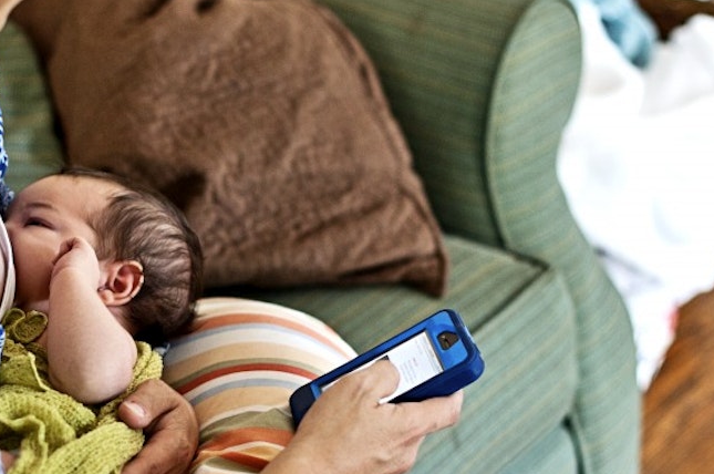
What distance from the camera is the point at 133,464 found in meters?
1.20

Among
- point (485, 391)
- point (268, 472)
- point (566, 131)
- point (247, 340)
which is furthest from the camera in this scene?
point (566, 131)

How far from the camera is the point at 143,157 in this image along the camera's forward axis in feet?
5.60

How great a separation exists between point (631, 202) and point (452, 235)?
0.45 metres

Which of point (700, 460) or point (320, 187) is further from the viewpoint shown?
point (700, 460)

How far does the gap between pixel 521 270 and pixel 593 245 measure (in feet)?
1.61

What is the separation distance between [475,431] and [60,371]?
55 cm

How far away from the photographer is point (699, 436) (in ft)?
7.77

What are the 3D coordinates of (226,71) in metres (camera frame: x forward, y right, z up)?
(1.79, -0.14, 0.18)

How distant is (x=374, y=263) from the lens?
5.72 feet

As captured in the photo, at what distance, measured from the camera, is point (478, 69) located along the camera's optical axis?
183cm

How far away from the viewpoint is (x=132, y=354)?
50.4 inches

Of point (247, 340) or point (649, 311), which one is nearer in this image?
point (247, 340)

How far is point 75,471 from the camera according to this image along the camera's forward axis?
3.65ft

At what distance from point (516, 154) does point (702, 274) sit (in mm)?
662

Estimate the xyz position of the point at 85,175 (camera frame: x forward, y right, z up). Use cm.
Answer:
(143, -24, 5)

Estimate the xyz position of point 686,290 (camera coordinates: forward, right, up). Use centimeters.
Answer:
(244, 47, -8)

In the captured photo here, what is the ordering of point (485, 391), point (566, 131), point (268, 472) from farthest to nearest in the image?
1. point (566, 131)
2. point (485, 391)
3. point (268, 472)

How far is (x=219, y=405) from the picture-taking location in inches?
51.5

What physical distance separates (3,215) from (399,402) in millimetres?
405

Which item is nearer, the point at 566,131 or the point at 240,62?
the point at 240,62

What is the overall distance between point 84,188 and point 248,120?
1.23 ft

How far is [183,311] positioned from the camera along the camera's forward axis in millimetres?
1402
